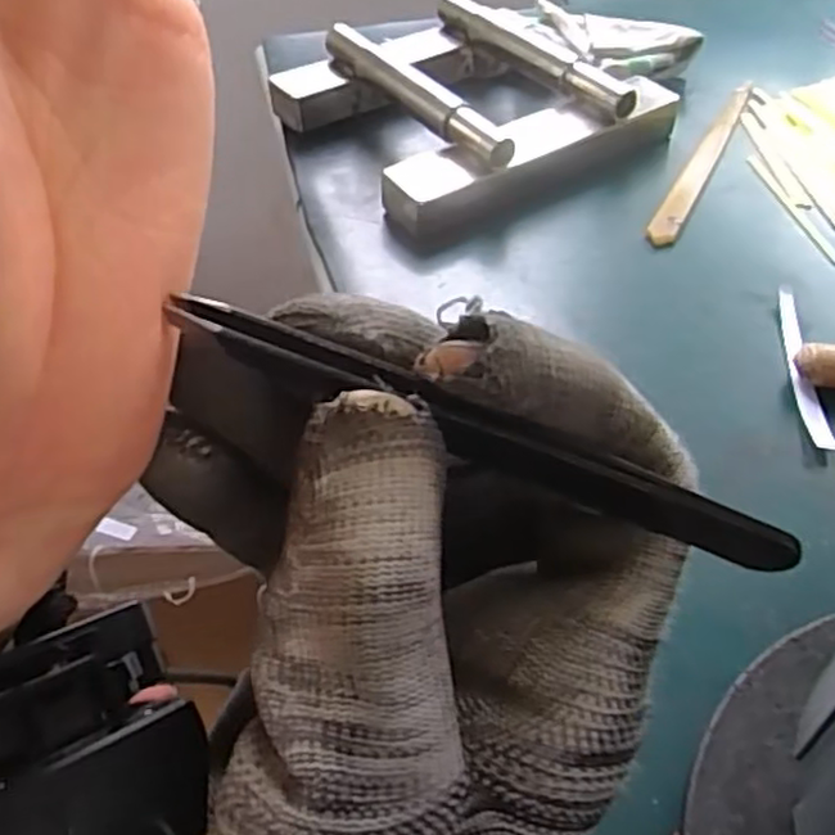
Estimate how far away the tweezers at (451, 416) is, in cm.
11.9
